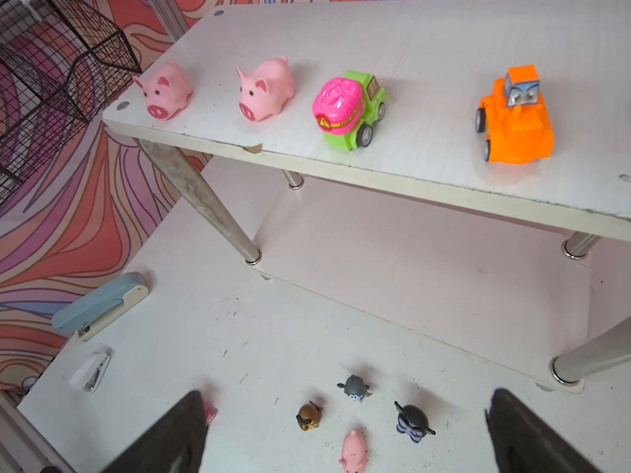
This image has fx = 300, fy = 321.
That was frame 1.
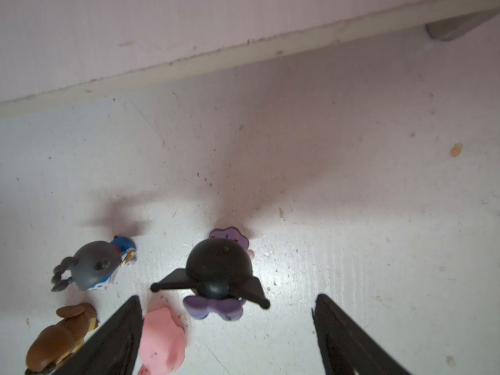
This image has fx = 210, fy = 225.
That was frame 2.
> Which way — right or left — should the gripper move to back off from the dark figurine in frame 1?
Left.
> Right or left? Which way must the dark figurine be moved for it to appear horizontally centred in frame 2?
Right.
